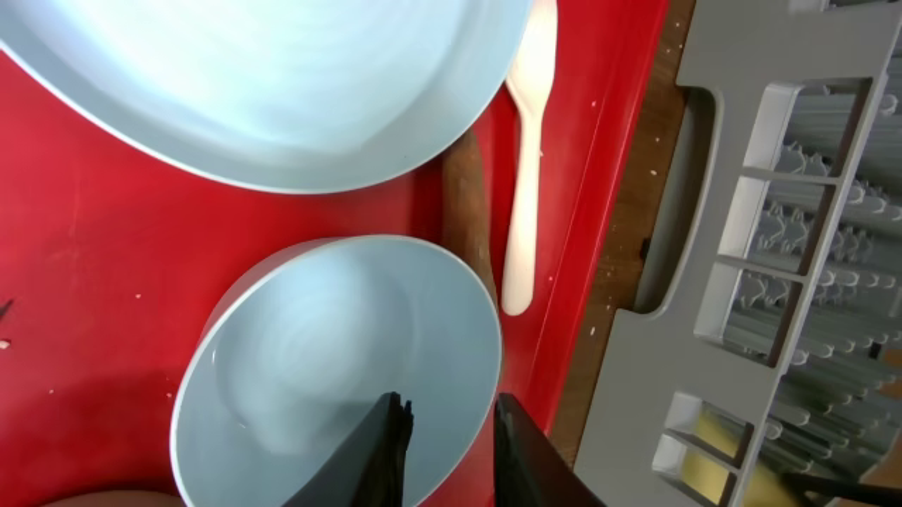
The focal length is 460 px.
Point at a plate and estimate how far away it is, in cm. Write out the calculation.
Position in the image: (268, 71)
Endpoints: (58, 97), (492, 97)
Size in pixels = 492 - 58 = 434 px
Actual size ~ 14.0 cm
Depth = focal length * actual size / size in pixels = 460 * 14.0 / 434 = 14.8 cm
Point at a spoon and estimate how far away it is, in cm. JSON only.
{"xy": [524, 155], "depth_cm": 22.2}
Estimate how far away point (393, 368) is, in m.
0.213
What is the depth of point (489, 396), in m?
0.191
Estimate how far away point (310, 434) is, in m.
0.198
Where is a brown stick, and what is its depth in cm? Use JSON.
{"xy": [470, 211], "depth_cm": 20.1}
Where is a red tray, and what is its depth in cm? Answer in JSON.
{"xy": [85, 282], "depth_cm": 14.4}
